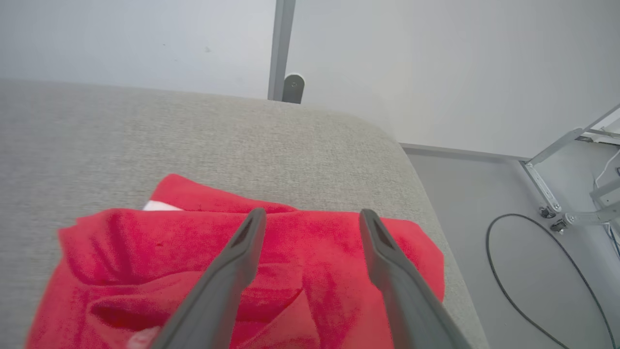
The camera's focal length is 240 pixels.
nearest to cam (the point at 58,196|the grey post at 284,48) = point at 58,196
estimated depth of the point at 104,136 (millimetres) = 199
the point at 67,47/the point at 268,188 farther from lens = point at 67,47
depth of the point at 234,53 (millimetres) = 379
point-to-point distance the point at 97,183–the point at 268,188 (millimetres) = 125
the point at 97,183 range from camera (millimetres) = 170
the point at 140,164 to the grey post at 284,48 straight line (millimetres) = 309
